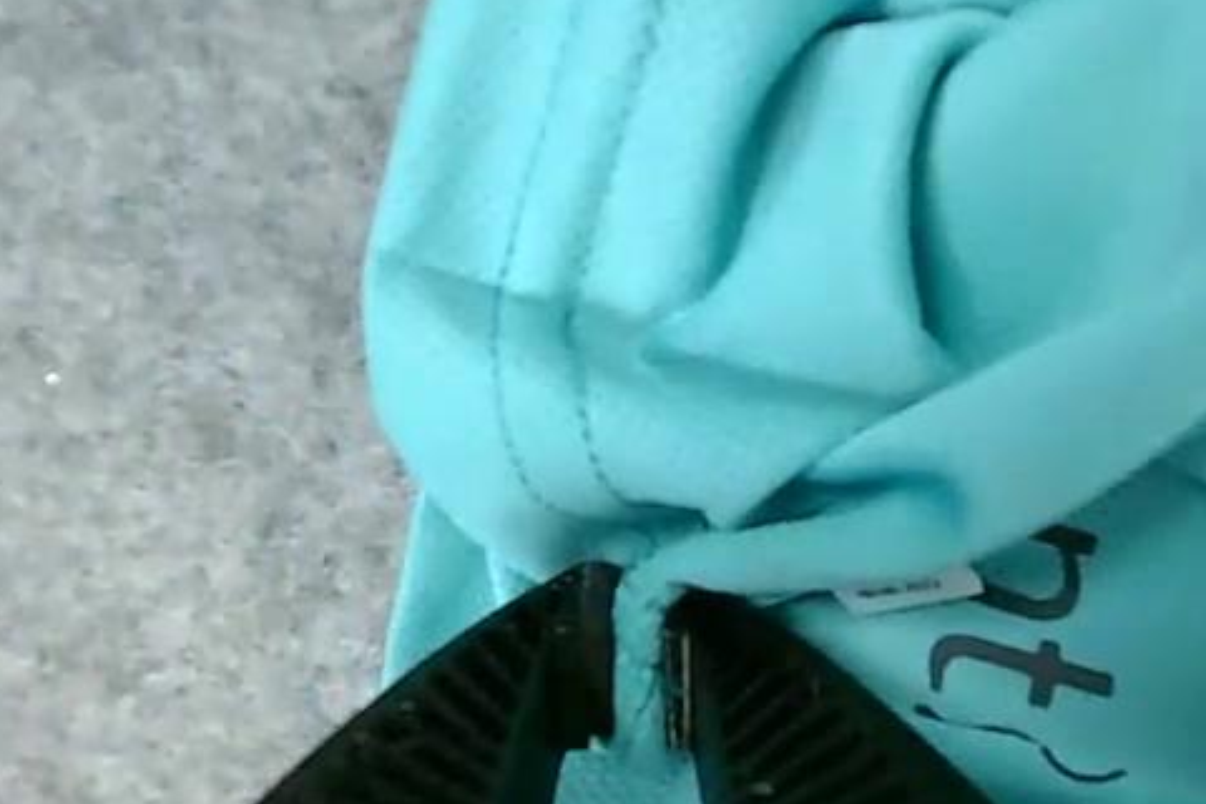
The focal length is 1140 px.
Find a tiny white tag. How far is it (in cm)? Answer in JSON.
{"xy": [953, 584], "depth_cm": 11.4}
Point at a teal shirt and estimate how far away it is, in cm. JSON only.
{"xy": [888, 202], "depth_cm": 10.5}
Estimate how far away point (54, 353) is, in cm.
12.2
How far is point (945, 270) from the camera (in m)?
0.108
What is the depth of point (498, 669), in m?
0.106
